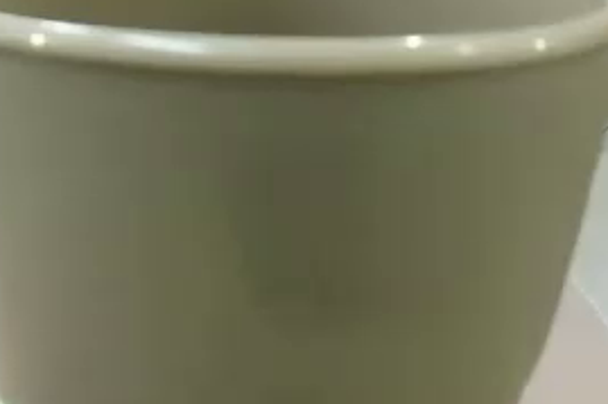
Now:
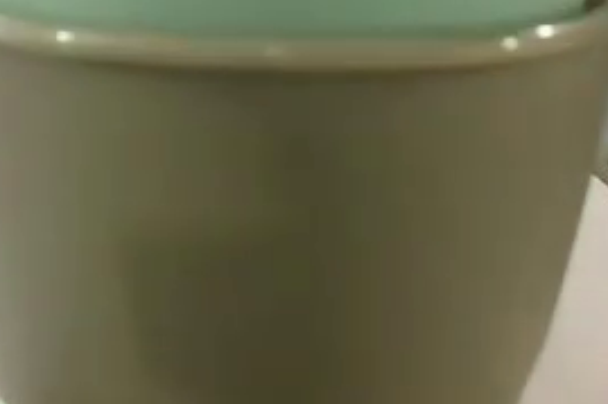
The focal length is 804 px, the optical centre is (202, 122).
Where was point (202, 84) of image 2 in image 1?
moved
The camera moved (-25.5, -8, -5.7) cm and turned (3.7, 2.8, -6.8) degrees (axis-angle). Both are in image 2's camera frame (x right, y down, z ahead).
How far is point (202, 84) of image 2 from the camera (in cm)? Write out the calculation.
Match in image 1: it moved, so can't triangulate
Depth by eye: about 6.0 cm
